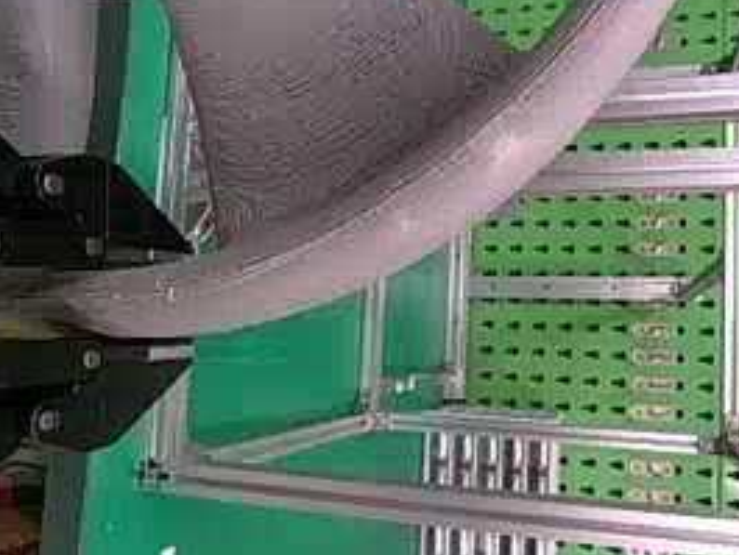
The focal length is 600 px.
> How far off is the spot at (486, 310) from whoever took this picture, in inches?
It's about 46.2 in away.
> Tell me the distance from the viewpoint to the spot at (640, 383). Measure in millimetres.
It's roughly 1051 mm from the lens.
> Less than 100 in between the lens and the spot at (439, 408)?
yes
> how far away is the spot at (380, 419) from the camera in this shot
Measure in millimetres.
It's 738 mm away.
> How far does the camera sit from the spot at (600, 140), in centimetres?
That's 113.3 cm.
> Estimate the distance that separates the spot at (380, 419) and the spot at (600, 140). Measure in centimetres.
That's roughly 73.3 cm.
